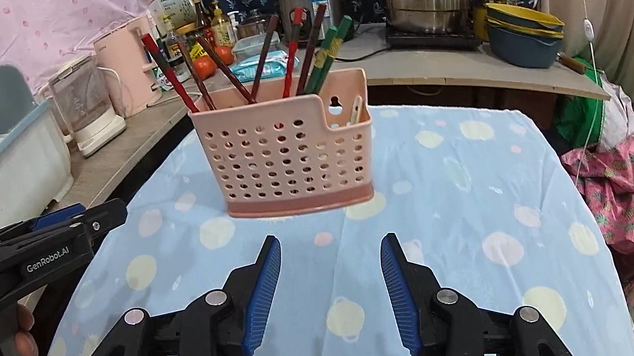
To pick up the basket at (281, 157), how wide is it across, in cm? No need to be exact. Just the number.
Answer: 18
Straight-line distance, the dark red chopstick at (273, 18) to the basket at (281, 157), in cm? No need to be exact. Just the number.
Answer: 15
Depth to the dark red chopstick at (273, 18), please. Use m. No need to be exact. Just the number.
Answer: 0.27
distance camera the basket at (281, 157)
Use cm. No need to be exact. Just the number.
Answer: 29
